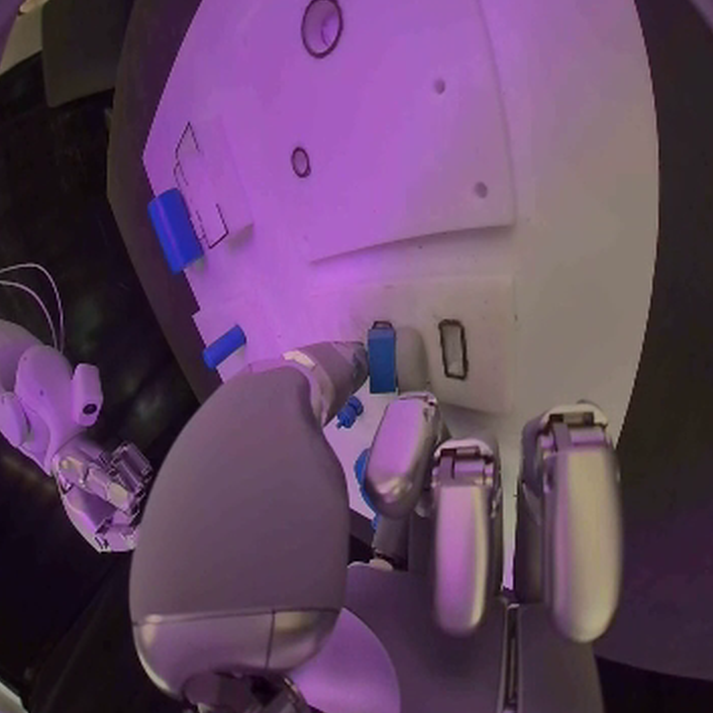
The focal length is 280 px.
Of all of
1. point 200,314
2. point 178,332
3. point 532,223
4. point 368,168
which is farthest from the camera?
point 178,332

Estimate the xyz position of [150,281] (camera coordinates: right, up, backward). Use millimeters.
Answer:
(-356, 117, -401)

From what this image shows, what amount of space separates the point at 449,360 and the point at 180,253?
0.754ft

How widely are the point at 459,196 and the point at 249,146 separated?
12.5cm

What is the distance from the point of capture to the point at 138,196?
0.288m

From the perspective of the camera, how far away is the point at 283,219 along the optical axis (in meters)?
0.156

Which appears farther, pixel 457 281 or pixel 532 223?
pixel 457 281

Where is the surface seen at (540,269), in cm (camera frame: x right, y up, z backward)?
(6.7, 2.8, -8.8)

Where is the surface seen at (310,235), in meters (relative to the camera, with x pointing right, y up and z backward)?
(-0.024, 0.052, -0.141)

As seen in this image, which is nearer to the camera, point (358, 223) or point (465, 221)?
point (465, 221)

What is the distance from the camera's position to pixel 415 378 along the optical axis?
0.129 meters

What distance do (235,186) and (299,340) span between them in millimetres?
98

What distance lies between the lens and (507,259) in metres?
0.095

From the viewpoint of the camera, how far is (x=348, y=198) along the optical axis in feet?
0.387

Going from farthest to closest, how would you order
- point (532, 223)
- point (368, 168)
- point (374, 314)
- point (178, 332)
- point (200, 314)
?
point (178, 332) → point (200, 314) → point (374, 314) → point (368, 168) → point (532, 223)

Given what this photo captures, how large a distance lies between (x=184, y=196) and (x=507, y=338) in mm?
251

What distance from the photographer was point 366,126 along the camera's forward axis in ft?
0.320

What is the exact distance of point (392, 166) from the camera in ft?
0.326

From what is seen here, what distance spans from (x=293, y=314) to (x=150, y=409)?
3.754 feet

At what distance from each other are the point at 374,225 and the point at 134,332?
116.0 cm

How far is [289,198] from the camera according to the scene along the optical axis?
13.8cm

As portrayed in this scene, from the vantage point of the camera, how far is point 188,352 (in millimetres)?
423
